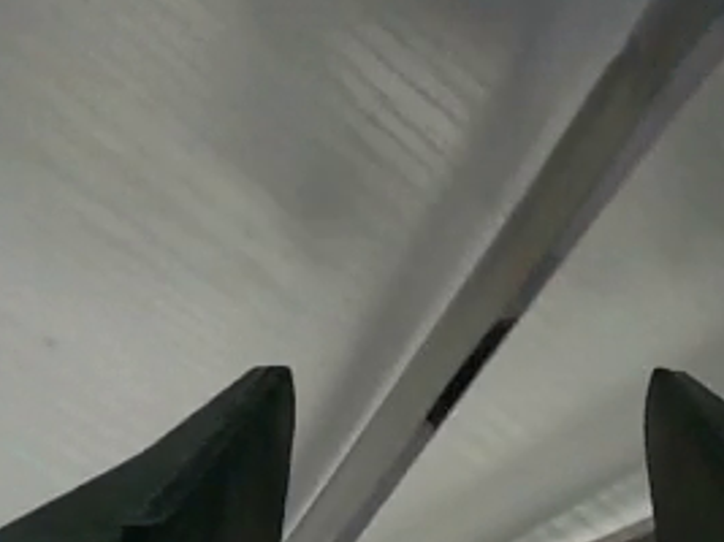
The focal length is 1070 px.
<question>Which object, point (x=334, y=291) or point (x=692, y=25), has more distance to the camera?</question>
<answer>point (x=334, y=291)</answer>
<question>For this image, is point (x=372, y=518) less than 90 mm away from the camera?</question>
<answer>No</answer>
<question>Need depth of point (x=570, y=337) from the camera. (in millimeters) No need to be exact.</question>
<answer>167</answer>
<question>Can you estimate how far point (x=692, y=25) is from point (x=332, y=369), in millimeters? No need to be exact.</question>
<answer>81</answer>
<question>Figure out whether point (x=202, y=98) or point (x=332, y=369) is nearer the camera.</question>
<answer>point (x=202, y=98)</answer>
<question>Estimate, in the real 3D scene, the distance from point (x=31, y=239) to point (x=202, y=98). (in millimeters) No need to be exact.</question>
<answer>38</answer>
